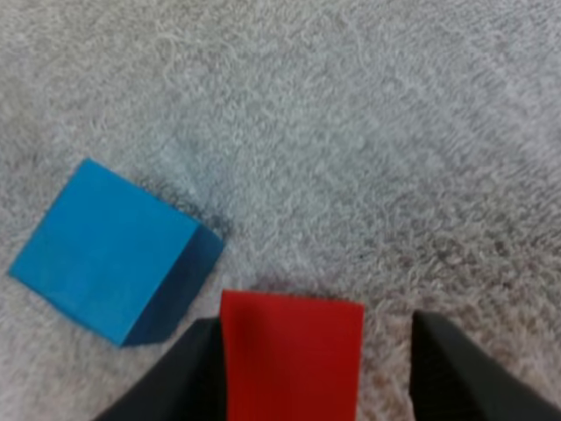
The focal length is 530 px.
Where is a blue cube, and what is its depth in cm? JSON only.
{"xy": [117, 259], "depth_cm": 14.2}
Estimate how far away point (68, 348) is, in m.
0.18
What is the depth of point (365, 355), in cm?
17.0
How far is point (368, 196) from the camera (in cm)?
18.0
